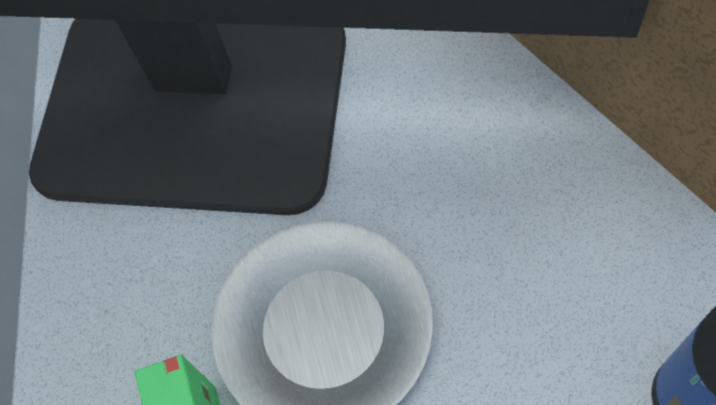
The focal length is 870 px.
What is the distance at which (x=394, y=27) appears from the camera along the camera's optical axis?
530 millimetres

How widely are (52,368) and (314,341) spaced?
0.580ft

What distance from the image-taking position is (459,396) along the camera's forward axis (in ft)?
1.781

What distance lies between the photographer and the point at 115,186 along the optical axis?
61.8cm

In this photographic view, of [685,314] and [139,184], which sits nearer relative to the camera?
[685,314]

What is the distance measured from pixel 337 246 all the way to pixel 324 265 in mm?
15

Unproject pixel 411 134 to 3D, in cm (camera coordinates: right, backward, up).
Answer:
(3.8, -62.5, 4.9)

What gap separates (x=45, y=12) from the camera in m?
0.555

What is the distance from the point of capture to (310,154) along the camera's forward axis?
614 millimetres

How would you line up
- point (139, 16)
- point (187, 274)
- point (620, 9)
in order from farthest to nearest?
point (187, 274)
point (139, 16)
point (620, 9)

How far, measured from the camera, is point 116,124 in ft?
2.099

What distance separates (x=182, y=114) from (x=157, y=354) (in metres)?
0.178

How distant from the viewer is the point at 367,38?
0.664m

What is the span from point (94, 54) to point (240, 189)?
0.560 ft

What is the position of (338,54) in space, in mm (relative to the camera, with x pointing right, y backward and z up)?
(-14, -648, 110)

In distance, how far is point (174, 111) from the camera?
2.100ft

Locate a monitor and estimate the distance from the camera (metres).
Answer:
[251,90], 0.642 metres

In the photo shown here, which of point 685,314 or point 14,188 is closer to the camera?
point 685,314

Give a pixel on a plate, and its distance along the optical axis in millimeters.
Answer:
[321, 328], 566 millimeters
